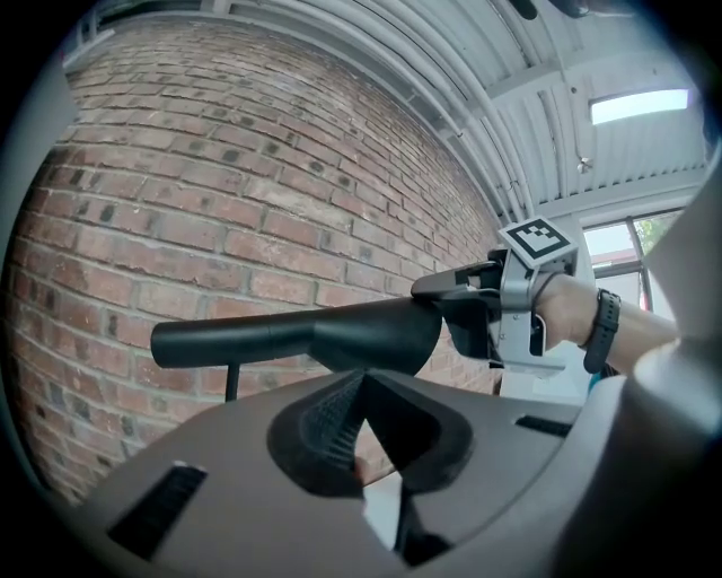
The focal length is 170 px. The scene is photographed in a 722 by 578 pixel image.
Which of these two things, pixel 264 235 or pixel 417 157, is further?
pixel 417 157

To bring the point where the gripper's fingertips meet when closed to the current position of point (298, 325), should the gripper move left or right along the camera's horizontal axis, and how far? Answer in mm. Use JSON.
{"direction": "left", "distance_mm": 65}

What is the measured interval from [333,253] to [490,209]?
2082mm

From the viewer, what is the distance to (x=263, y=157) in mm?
276

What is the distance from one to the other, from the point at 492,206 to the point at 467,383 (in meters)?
1.894

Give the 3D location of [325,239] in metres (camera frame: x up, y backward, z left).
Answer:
(0.103, -0.349, 0.080)

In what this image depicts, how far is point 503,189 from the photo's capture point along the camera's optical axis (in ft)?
4.158

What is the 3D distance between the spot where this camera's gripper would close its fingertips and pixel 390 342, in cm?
4.4

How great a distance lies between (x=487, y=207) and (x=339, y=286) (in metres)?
1.976

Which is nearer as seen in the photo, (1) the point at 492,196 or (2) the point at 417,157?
(2) the point at 417,157

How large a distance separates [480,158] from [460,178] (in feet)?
1.269

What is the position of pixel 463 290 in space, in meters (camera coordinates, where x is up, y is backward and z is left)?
(-0.002, -0.163, -0.104)

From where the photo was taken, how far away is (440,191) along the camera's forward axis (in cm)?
74.0

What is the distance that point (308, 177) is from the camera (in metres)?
0.336

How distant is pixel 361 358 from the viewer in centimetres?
14.6

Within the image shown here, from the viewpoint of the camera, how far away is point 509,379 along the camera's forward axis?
0.954 m

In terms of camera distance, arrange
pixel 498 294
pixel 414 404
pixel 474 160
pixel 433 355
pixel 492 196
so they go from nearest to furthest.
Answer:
1. pixel 414 404
2. pixel 498 294
3. pixel 433 355
4. pixel 474 160
5. pixel 492 196

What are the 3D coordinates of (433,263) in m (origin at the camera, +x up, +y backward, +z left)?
(0.091, -0.597, -0.259)

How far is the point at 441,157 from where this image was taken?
86.7cm

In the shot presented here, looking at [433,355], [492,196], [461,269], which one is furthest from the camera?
[492,196]

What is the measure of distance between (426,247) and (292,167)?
48.4 centimetres

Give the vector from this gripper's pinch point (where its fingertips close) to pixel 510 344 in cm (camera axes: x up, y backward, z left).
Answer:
(0.3, -1.1, -12.4)

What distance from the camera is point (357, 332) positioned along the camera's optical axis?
0.148 m

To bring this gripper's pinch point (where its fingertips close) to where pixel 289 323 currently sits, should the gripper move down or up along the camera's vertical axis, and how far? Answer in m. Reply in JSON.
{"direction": "up", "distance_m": 0.022}

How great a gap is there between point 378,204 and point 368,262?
18.4 cm

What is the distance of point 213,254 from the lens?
0.730 feet

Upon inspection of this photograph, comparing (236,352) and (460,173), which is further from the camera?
(460,173)
